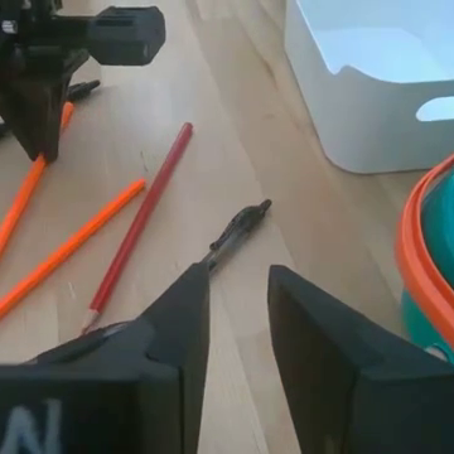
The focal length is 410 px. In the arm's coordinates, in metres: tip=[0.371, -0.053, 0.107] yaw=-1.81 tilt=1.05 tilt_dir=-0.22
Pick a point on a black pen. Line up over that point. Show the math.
Black pen: at (236, 232)
Spot straight below the gripper: (225, 412)
Error right in the image: about 0.009 m
Error up in the image: about 0.101 m
Image right, in the arm's axes = (cos(yaw), sin(yaw)) = (cos(-1.81), sin(-1.81)) = (-0.237, -0.972)
Image up, in the arm's axes = (-sin(yaw), cos(yaw)) = (0.972, -0.237)
Move = error right * image right + error up * image up = 0.009 * (-0.237, -0.972) + 0.101 * (0.972, -0.237) = (0.096, -0.033) m
Target = tip + move = (0.371, -0.053) + (0.096, -0.033) = (0.467, -0.086) m
Length of the move = sqrt(0.096^2 + (-0.033)^2) = 0.102 m
Lined up to begin with (within 0.02 m)? 0.102 >= 0.02, so no
